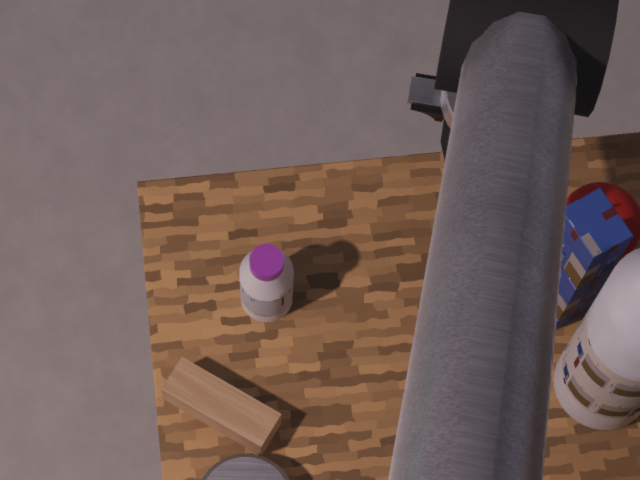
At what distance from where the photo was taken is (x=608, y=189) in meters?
1.371

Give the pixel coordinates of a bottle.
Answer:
(266, 283)

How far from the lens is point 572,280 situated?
127.9 cm

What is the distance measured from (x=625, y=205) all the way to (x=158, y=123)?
1.167 meters

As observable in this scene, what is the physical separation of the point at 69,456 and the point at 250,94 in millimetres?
644

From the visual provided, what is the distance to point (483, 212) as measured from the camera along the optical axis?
33.05 inches

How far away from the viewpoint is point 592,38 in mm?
975

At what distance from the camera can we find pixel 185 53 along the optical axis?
243.8 centimetres

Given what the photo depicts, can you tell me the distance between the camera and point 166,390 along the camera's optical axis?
4.337 feet

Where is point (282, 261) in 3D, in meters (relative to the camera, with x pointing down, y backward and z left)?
(0.019, -1.301, 0.032)

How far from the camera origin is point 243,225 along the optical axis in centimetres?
141.8

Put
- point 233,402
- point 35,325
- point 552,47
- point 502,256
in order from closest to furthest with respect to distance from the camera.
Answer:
point 502,256
point 552,47
point 233,402
point 35,325

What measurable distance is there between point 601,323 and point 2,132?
1.416 metres

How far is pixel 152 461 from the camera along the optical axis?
2191 millimetres

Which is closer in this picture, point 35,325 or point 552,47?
point 552,47

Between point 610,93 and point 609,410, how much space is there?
1.222 metres

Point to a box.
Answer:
(588, 252)

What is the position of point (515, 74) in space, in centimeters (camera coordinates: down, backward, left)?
(-10.2, -92.8, -12.0)

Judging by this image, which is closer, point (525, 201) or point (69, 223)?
point (525, 201)
